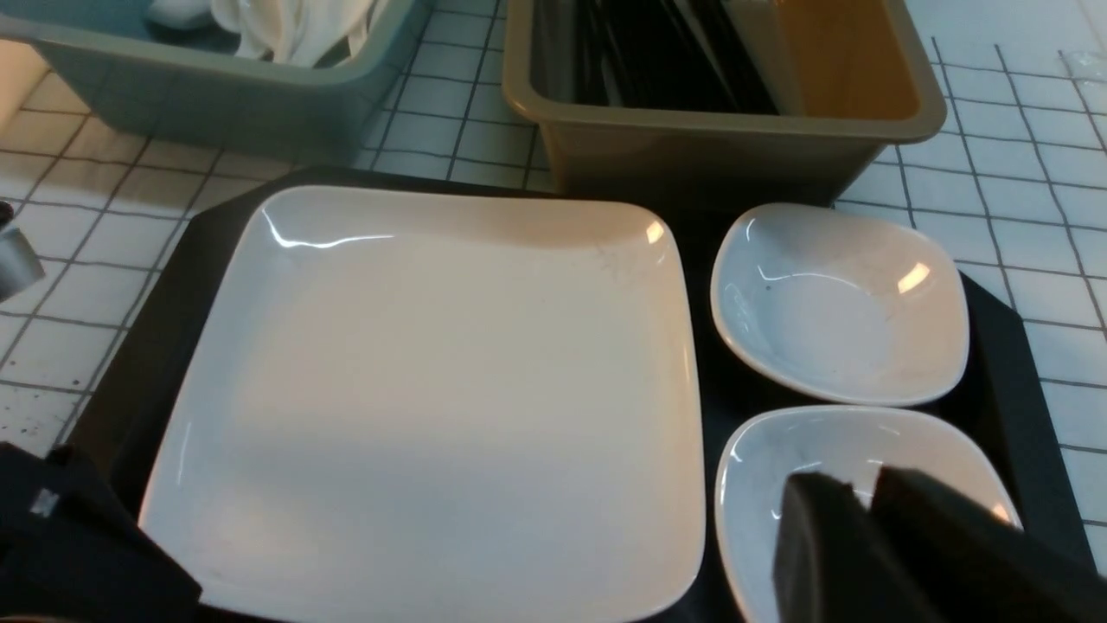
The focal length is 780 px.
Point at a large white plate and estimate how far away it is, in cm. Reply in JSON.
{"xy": [432, 407], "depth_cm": 38.3}
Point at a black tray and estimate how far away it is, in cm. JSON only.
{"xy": [995, 345], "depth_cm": 39.2}
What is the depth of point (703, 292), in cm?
43.5
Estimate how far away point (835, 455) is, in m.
0.362
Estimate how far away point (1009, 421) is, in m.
0.363
